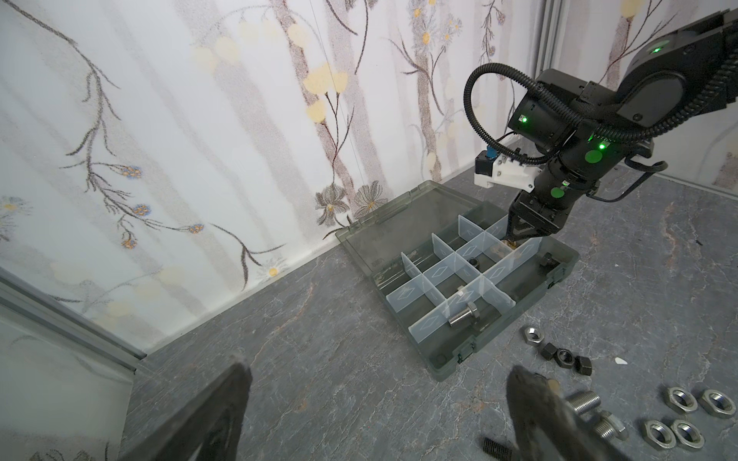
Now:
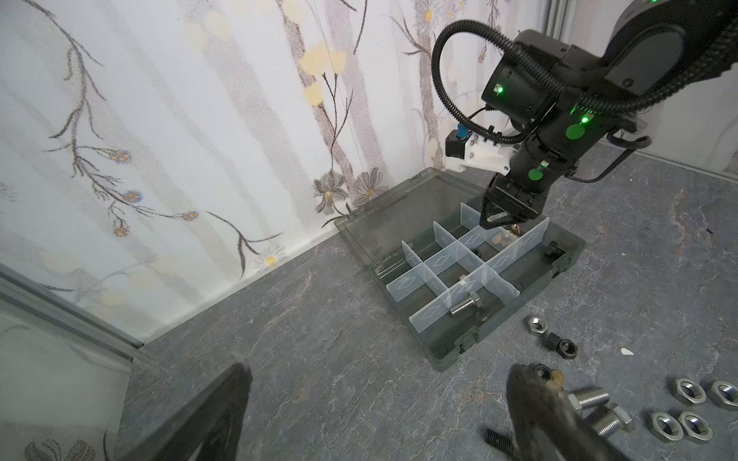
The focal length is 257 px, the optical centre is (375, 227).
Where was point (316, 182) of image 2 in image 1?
[318, 195]
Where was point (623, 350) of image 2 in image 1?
[617, 360]
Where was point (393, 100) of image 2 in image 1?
[392, 116]
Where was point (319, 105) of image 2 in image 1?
[322, 122]
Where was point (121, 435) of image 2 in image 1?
[123, 446]
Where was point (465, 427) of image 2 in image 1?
[464, 436]
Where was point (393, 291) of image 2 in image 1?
[393, 301]
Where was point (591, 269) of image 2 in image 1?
[585, 280]
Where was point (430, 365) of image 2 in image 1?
[429, 375]
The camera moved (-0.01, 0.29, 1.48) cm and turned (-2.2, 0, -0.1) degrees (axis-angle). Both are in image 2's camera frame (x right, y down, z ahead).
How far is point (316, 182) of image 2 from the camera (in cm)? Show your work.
Match in image 1: (318, 195)
Lens distortion: small
Corrected for the turn = (318, 195) rotated by (2.2, 0, 0.1) degrees = (318, 185)
Disparity in y = 185 - 182 = 3 px, too small to triangulate
Depth by eye ≈ 58.2 cm
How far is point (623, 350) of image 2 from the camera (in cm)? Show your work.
Match in image 1: (617, 360)
Lens distortion: small, but non-square pixels can throw off triangulation
Depth by eye ≈ 33.6 cm
